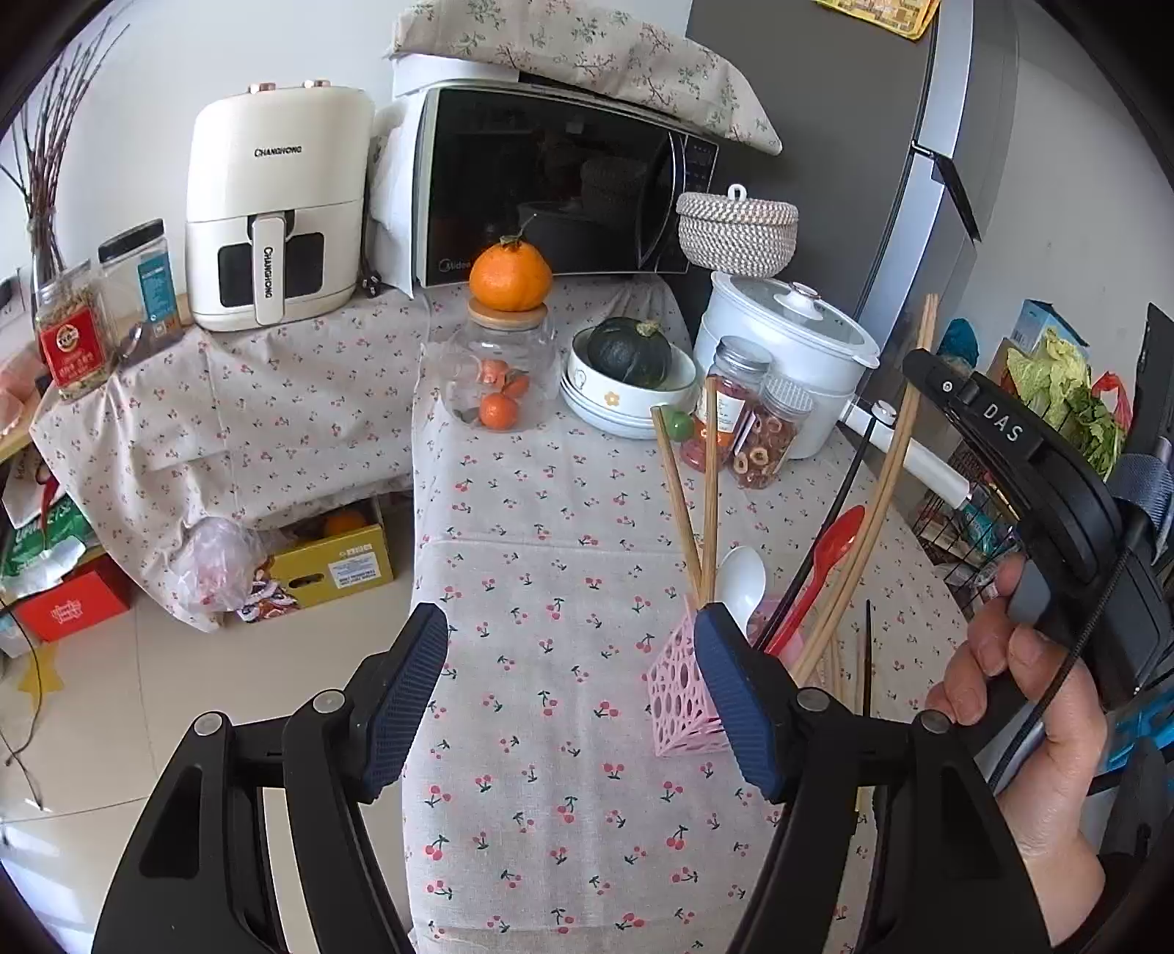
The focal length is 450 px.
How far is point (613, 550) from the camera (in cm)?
39.5
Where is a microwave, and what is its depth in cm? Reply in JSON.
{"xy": [585, 173], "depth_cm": 47.1}
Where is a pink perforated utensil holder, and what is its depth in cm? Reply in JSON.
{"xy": [687, 723], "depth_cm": 22.8}
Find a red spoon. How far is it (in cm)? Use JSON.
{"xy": [833, 544], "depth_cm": 23.4}
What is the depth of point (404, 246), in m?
0.442
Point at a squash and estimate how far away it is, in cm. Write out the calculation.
Location: (625, 349)
Edges: (586, 344), (672, 359)
Apparent size = √((672 − 586)² + (359 − 344)²) = 87 px
Real size ≈ 9.9 cm
Distance from the camera = focal length × real size ÷ apparent size = 450 × 9.9 ÷ 87 = 51.2 cm
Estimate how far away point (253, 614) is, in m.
0.545
